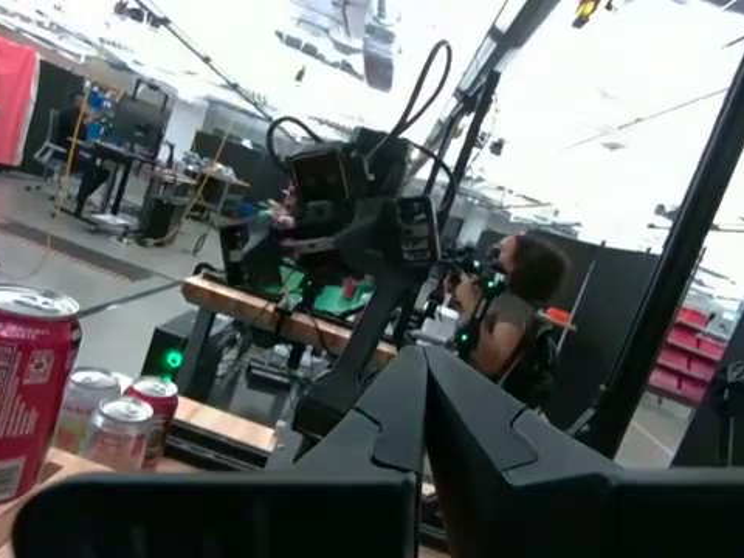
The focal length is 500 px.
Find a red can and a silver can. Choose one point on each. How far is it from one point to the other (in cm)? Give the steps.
Red can: pixel (27, 315), depth ≈ 27.4 cm
Silver can: pixel (120, 427), depth ≈ 53.0 cm
Difference in the image plane ≈ 15.8 cm
Depth difference = 53.0 - 27.4 = 25.6 cm
Straight-line distance = √(difference in the image plane² + depth difference²) = √(15.8² + 25.6²) = 30.1 cm
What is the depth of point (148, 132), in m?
4.927
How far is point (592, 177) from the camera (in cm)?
470.2
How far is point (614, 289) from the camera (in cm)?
365.0
